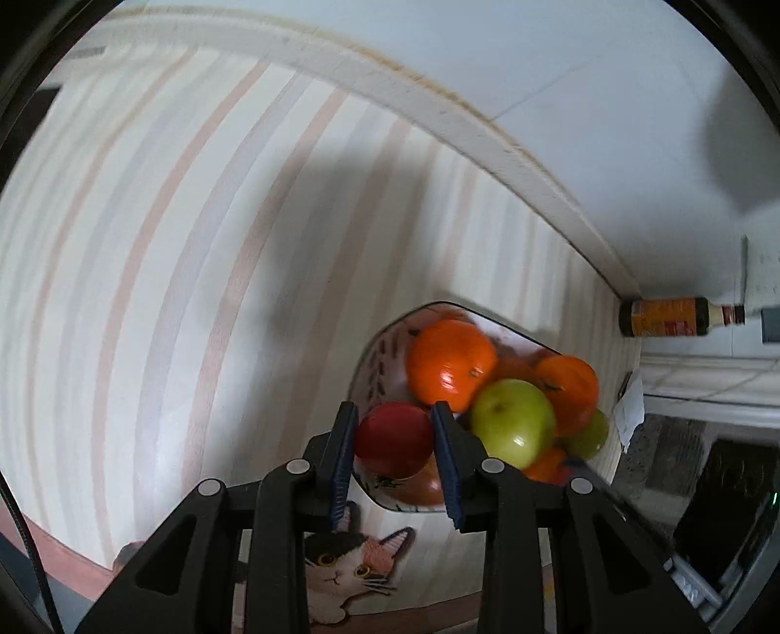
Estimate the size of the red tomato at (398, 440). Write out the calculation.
Physical span ≈ 3.0 cm
Edges: (361, 422), (429, 456)
Span in pixels = √((429 - 361)² + (456 - 422)²) = 76 px
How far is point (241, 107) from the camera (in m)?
0.162
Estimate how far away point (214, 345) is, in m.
0.165
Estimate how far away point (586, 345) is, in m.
0.343
